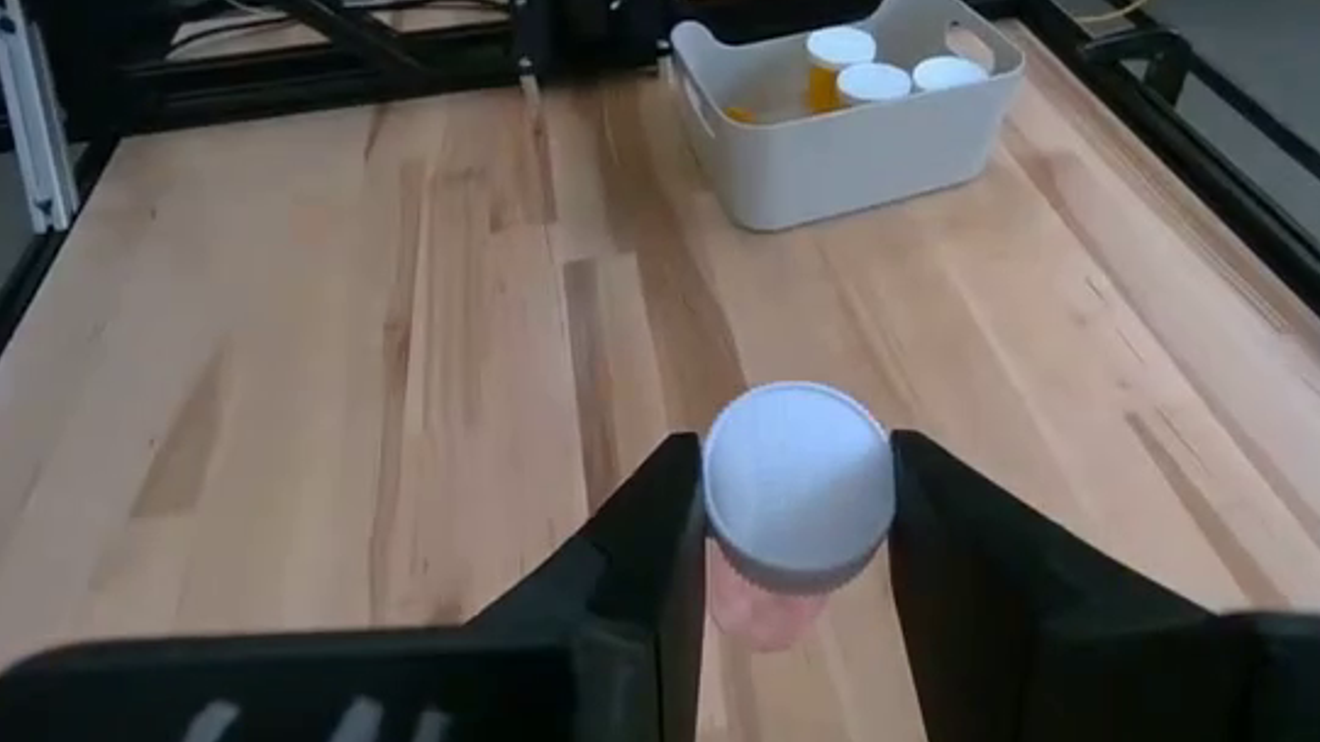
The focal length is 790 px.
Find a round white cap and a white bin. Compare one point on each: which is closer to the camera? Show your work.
Round white cap: at (796, 452), depth ≈ 9.9 cm
White bin: at (801, 169), depth ≈ 45.3 cm
Compare the depths: 9.9 < 45.3
Closer to the camera: round white cap
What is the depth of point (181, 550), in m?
0.352
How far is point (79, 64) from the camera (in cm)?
54.1
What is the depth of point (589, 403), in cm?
40.3
